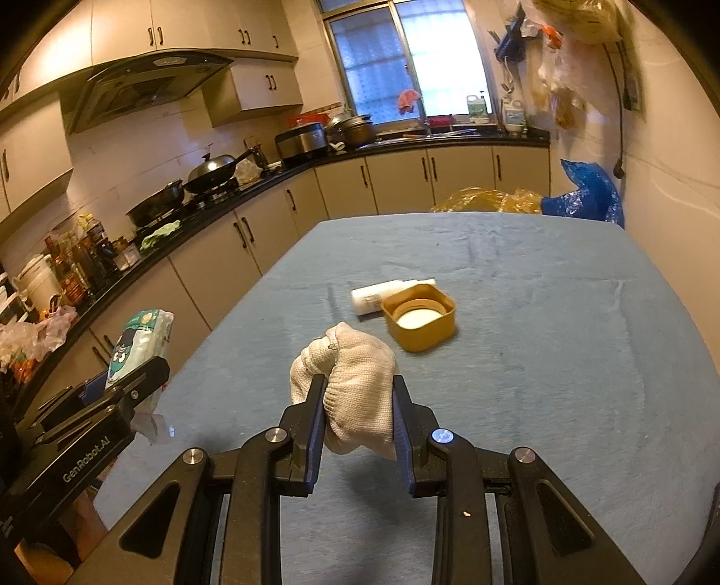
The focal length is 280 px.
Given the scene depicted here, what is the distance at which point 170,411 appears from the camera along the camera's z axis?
0.257 metres

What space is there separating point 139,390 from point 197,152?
5.906 feet

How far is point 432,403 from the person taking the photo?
0.693ft

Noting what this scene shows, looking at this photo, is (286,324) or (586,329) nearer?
(586,329)

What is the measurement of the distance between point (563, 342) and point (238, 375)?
349 millimetres

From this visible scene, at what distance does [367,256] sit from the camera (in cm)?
43.8

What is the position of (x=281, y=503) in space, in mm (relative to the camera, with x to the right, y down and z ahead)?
(-55, 146, 167)

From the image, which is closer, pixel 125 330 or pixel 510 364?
pixel 125 330

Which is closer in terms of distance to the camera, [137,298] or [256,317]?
[256,317]

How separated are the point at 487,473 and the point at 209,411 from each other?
0.906 feet

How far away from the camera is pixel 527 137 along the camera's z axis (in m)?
1.093

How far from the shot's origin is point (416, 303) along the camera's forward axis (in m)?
0.298

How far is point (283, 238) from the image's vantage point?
1.407m

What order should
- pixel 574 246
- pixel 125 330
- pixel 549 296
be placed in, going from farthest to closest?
pixel 574 246 → pixel 549 296 → pixel 125 330

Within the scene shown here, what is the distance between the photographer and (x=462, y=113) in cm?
152.6

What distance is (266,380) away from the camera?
0.272 metres

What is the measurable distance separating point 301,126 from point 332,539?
1.856m

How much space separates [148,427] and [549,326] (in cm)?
36.4

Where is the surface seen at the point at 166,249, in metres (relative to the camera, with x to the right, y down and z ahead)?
(-0.665, -0.215, 0.796)

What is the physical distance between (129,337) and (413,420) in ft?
0.625

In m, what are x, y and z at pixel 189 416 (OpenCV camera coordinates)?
(-0.182, 0.117, 0.248)

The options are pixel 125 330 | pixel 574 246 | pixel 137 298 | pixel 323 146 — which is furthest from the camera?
pixel 323 146

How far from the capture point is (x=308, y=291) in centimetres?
39.4
